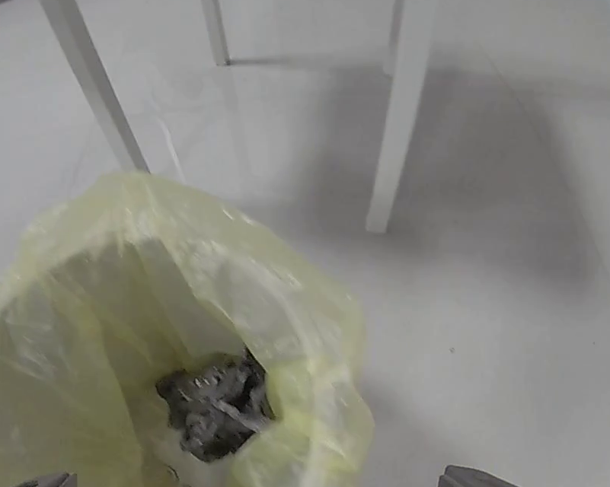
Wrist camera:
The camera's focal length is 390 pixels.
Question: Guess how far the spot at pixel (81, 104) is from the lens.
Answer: Approximately 28.4 in

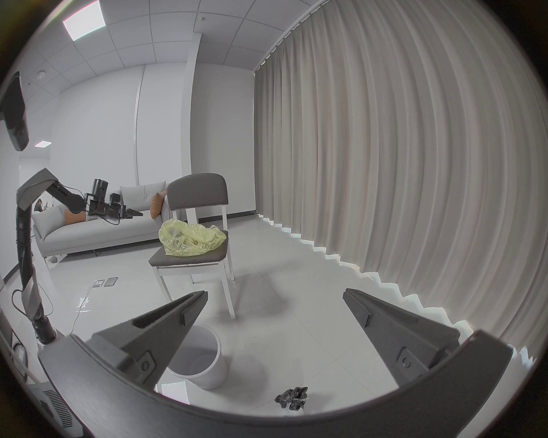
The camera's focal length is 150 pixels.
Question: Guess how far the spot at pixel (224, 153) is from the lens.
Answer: Approximately 94.4 in

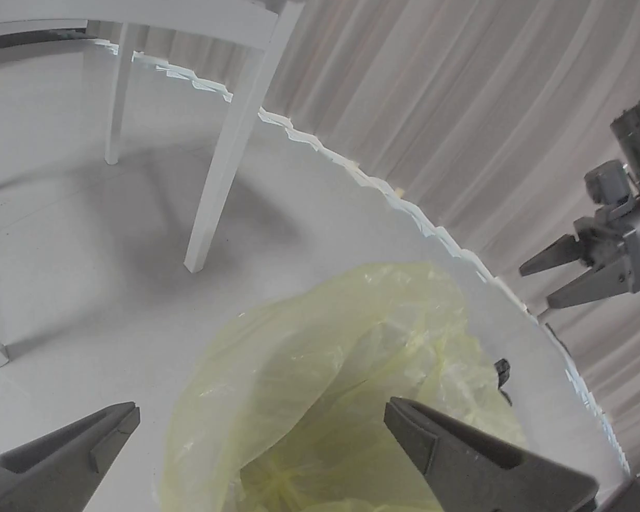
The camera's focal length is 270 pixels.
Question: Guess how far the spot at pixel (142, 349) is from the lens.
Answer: Approximately 11.8 in

